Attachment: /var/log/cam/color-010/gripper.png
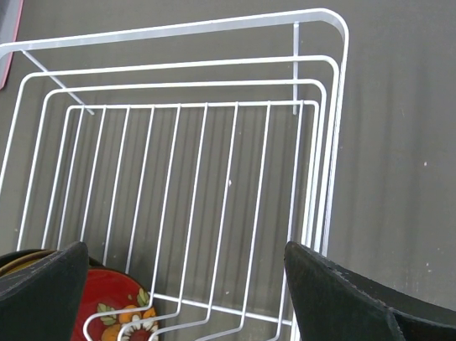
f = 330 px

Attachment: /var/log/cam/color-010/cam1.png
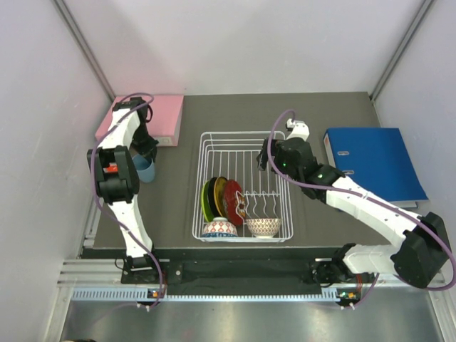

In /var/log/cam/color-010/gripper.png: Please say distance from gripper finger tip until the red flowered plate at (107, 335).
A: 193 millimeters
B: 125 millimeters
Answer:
A: 193 millimeters
